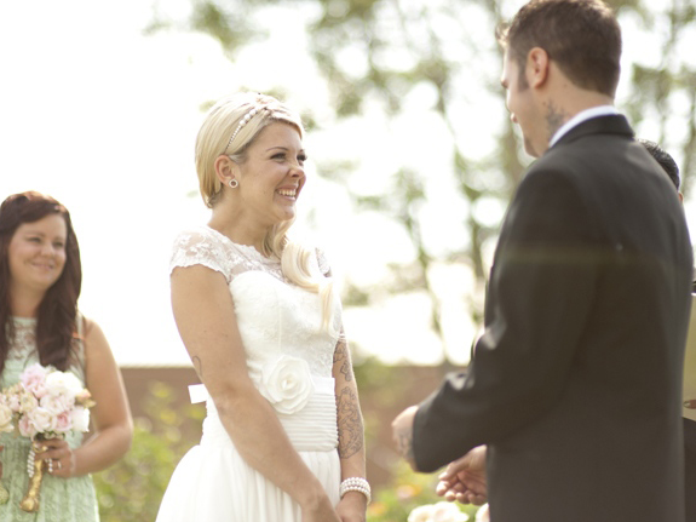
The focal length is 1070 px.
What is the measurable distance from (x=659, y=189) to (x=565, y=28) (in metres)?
0.48

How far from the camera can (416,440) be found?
2759 millimetres

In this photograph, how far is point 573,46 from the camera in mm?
2747

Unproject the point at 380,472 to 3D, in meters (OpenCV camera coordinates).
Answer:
(0.53, 3.41, 17.33)

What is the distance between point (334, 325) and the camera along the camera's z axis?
3.85 metres

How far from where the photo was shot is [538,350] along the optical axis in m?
2.55

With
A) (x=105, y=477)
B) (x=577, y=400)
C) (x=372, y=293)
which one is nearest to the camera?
(x=577, y=400)

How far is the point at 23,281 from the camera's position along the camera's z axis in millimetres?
5128

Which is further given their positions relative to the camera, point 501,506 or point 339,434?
point 339,434

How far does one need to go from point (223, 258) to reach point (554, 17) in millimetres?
1452

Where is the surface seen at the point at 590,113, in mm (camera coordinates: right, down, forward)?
(626, -382, 2773)

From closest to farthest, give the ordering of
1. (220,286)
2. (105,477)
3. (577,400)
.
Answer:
(577,400) < (220,286) < (105,477)

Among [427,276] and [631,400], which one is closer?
[631,400]

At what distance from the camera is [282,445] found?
354cm

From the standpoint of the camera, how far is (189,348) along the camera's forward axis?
3.58 meters

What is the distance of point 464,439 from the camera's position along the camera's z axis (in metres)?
2.67

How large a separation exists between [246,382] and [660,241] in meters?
1.48

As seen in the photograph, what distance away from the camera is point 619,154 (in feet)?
8.93

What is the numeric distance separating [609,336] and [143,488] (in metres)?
8.86

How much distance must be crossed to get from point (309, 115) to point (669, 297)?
511 inches

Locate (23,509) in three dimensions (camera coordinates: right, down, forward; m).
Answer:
(-1.45, 1.11, 4.82)

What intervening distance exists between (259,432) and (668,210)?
152cm
